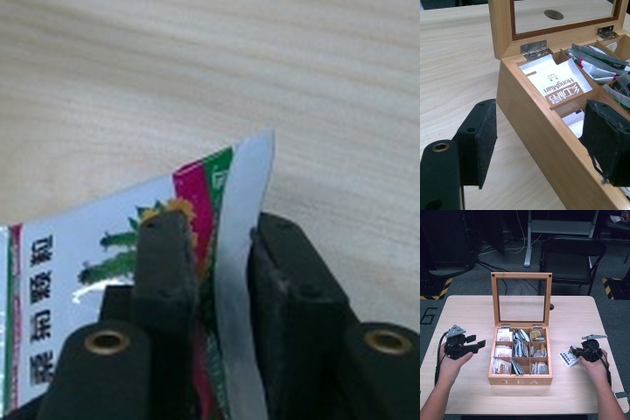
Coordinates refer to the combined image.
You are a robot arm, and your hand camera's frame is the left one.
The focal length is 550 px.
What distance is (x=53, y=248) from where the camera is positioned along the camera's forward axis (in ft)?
0.422

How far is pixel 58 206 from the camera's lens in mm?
141

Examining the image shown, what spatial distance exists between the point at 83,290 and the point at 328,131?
7.7 cm

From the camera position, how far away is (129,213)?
107mm

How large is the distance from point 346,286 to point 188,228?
1.85 inches

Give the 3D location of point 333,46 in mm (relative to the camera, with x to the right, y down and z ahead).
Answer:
(34, -46, 155)

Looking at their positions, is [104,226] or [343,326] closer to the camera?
[343,326]

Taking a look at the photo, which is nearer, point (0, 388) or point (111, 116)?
point (0, 388)

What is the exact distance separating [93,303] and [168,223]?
21 millimetres

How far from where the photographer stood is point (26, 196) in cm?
14.3

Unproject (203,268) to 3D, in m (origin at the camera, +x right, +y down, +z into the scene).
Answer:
(-0.001, 0.010, 0.094)

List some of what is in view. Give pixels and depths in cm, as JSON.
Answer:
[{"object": "silver tea packet", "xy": [68, 308], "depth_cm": 10.1}]

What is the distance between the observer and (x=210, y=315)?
9.1 cm

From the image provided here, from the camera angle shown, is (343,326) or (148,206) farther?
(148,206)

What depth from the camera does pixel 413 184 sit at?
135 millimetres

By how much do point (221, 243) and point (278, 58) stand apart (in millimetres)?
79

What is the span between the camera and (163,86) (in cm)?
15.5

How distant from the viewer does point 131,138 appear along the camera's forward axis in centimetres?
14.8
